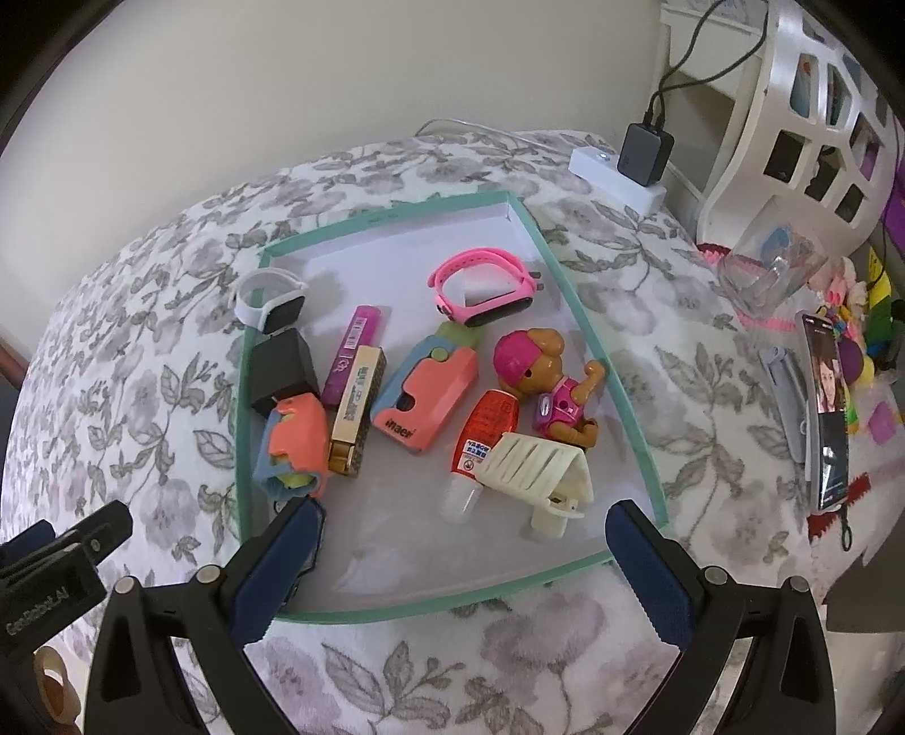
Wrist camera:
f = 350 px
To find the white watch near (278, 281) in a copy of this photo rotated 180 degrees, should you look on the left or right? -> right
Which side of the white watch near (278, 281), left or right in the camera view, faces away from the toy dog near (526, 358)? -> left
